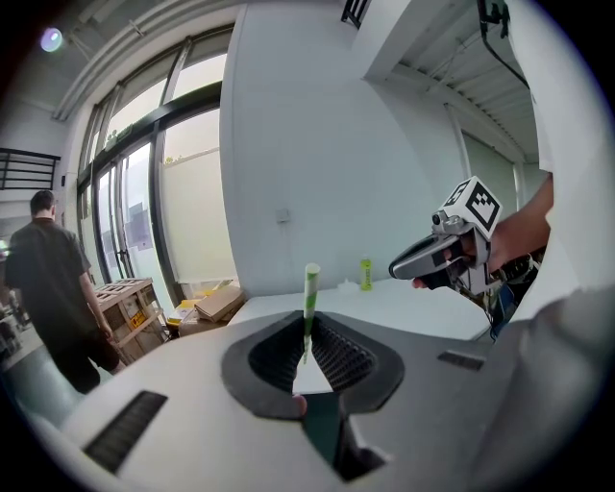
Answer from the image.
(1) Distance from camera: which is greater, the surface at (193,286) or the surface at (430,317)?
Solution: The surface at (193,286).
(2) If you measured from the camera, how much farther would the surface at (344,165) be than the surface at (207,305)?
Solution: 7.5 inches.
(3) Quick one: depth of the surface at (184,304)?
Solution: 44.6 inches.
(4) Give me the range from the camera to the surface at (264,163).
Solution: 33.3 inches.
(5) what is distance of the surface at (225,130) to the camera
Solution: 30.6 inches.
